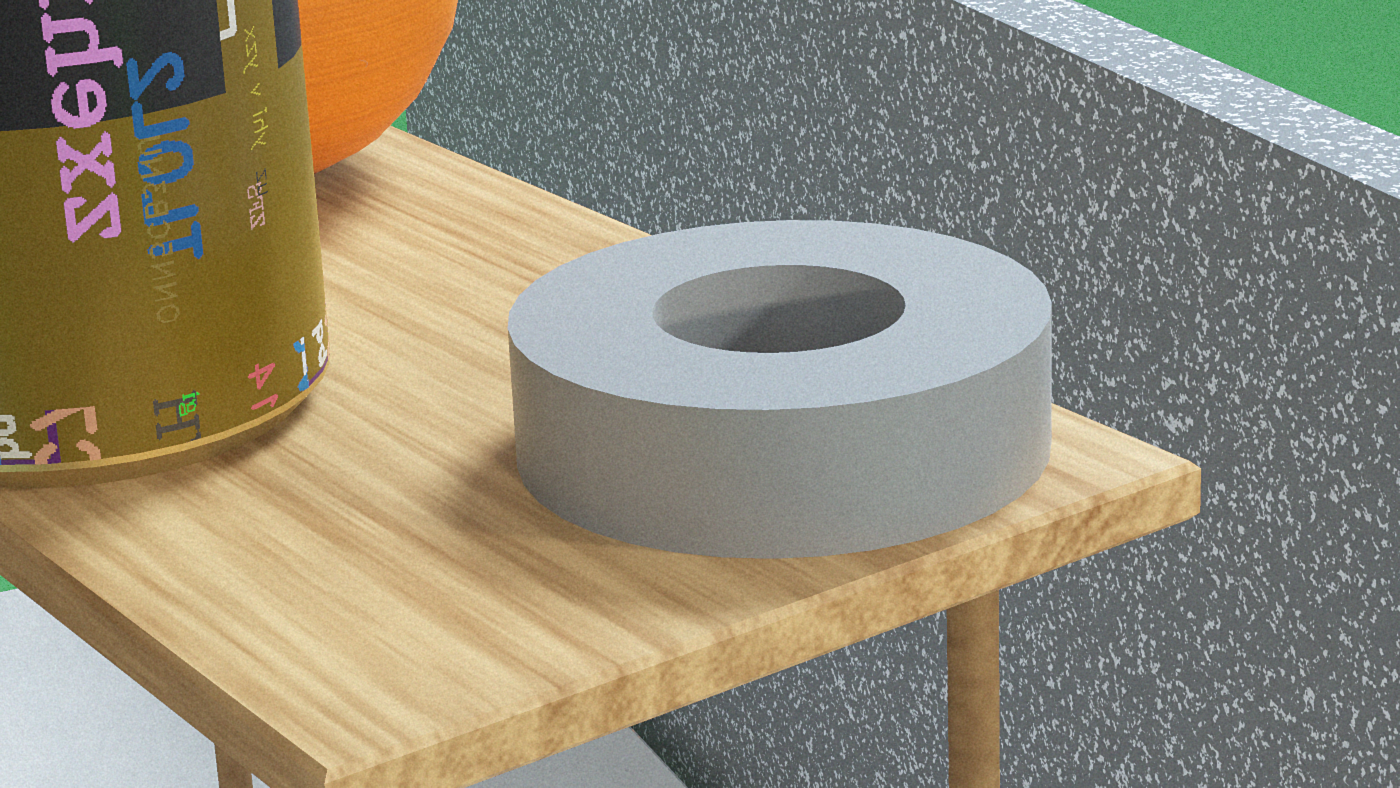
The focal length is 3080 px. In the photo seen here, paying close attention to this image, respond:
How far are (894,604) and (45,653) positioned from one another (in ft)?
1.971

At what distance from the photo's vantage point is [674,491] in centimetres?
36.4

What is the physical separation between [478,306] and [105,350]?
0.078 m

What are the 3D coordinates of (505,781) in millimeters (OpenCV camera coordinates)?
(-53, 105, 834)

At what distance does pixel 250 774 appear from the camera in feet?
2.092

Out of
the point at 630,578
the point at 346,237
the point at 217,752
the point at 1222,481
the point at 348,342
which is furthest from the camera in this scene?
the point at 217,752

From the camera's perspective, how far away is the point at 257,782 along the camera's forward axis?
83.9 centimetres

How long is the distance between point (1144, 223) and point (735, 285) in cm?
18.5

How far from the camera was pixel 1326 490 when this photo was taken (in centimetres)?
53.1

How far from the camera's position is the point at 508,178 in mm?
506

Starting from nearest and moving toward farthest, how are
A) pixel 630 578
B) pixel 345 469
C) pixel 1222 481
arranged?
pixel 630 578 → pixel 345 469 → pixel 1222 481

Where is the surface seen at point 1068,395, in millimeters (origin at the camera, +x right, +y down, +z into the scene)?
(73, 0, 610)

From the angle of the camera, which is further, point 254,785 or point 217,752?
point 254,785

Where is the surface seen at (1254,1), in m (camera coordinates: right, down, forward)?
(0.789, -0.558, 4.384)

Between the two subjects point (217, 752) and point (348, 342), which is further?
point (217, 752)

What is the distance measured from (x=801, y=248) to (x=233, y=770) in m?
0.268

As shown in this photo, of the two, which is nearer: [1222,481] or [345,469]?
[345,469]

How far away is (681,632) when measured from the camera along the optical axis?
0.347 meters

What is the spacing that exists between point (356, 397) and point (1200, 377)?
20.0 centimetres

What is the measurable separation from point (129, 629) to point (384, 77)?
149 millimetres

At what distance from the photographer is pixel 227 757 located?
0.633 m

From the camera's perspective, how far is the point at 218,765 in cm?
63.5

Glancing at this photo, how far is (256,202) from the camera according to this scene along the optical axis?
1.283 feet
